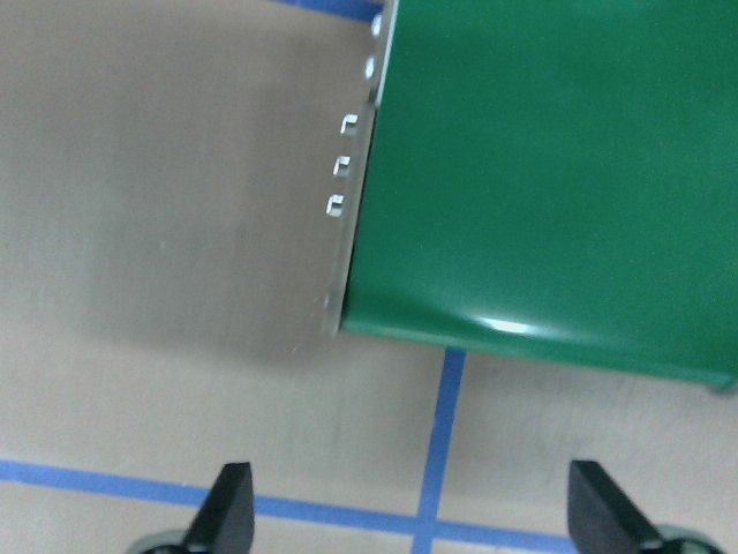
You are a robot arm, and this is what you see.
(1) I need to know which of the spot at pixel (707, 94) and the spot at pixel (243, 399) is farther from the camera.
(1) the spot at pixel (707, 94) (2) the spot at pixel (243, 399)
Solution: (2)
(2) If I'm looking through this camera, how far away is the spot at pixel (574, 100)?
(1) 183 mm (2) 59 mm (3) 104 mm
Solution: (1)
(3) Quick one: depth of the spot at pixel (254, 58)?
(1) 240 mm (2) 47 mm (3) 81 mm (4) 139 mm
Solution: (1)
(4) What is the depth value of the spot at pixel (119, 529)?
(1) 139 mm (2) 448 mm (3) 805 mm (4) 249 mm
Solution: (4)
(5) What is the depth value of the spot at pixel (422, 427)?
(1) 852 mm (2) 573 mm (3) 259 mm (4) 386 mm
Solution: (3)
